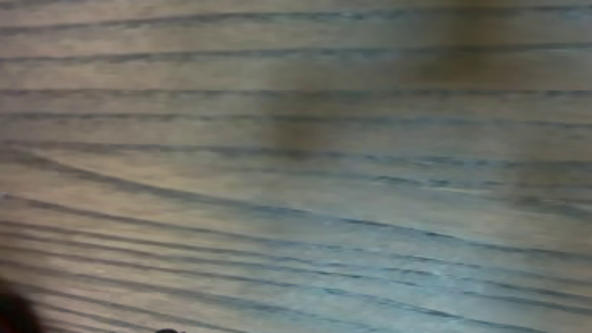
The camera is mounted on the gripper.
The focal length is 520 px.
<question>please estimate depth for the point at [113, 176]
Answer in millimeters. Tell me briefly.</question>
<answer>139 mm or so.</answer>
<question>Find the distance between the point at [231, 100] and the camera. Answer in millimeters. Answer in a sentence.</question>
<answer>The depth is 122 mm.</answer>
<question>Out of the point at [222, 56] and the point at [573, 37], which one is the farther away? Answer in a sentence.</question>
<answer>The more distant is the point at [222, 56].</answer>
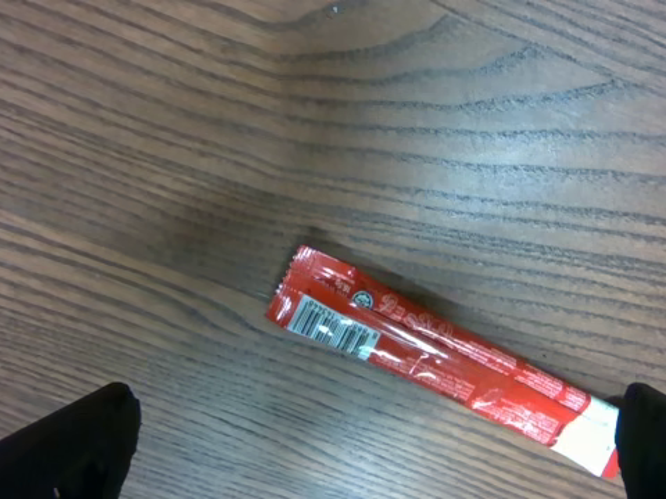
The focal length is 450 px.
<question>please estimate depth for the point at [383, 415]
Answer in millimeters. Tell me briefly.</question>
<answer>185 mm or so.</answer>
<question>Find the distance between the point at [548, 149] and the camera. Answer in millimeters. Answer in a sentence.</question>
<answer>The depth is 160 mm.</answer>
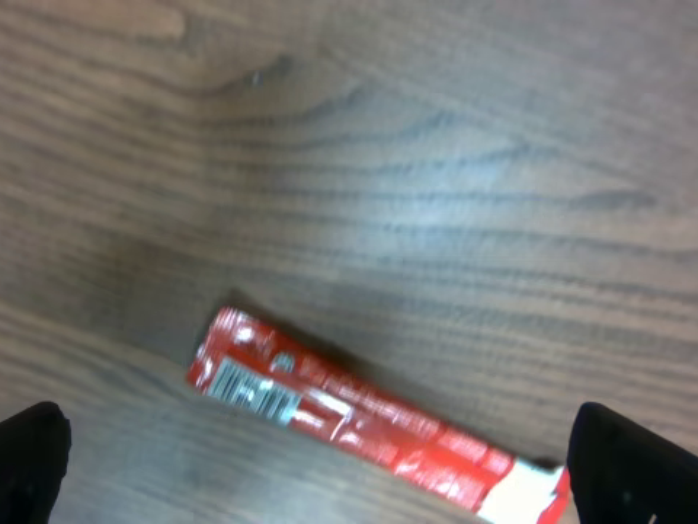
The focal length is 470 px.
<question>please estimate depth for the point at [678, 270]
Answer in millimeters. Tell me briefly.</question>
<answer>194 mm or so.</answer>
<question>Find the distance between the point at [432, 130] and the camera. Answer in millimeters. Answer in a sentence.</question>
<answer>The depth is 178 mm.</answer>
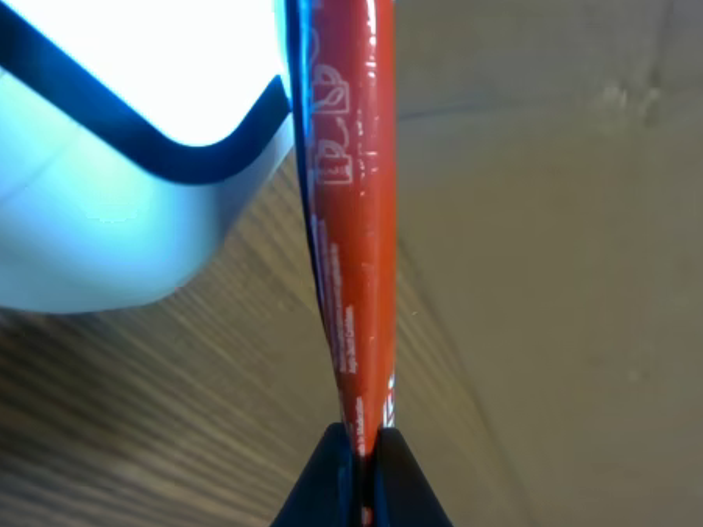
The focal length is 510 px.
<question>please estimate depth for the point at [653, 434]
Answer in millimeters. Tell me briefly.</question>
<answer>333 mm or so.</answer>
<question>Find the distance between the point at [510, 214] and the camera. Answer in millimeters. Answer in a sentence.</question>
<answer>The depth is 235 mm.</answer>
